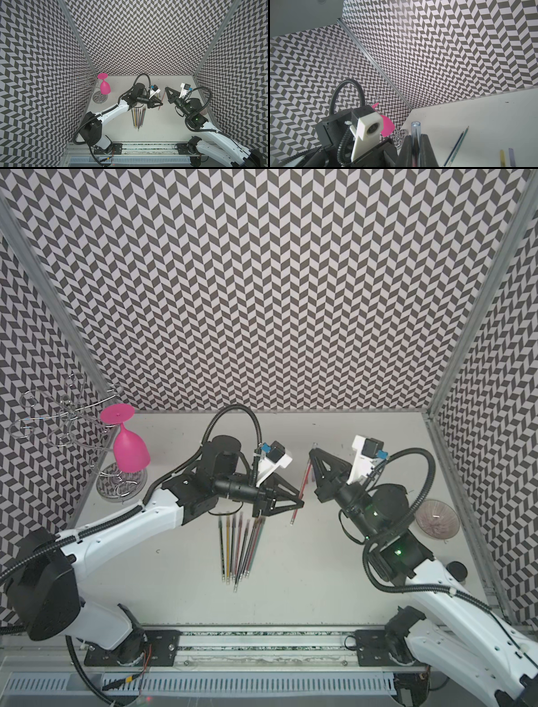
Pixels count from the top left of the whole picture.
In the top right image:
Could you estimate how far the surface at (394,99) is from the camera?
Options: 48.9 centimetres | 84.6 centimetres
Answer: 84.6 centimetres
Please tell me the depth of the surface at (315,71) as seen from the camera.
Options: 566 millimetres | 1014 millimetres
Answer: 566 millimetres
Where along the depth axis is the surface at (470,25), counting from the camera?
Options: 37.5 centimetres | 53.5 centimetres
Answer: 37.5 centimetres
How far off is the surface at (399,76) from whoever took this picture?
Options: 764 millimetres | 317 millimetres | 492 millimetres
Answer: 764 millimetres
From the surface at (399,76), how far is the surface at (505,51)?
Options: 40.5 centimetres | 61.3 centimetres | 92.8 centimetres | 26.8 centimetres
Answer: 61.3 centimetres
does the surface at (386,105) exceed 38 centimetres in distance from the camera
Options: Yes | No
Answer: Yes
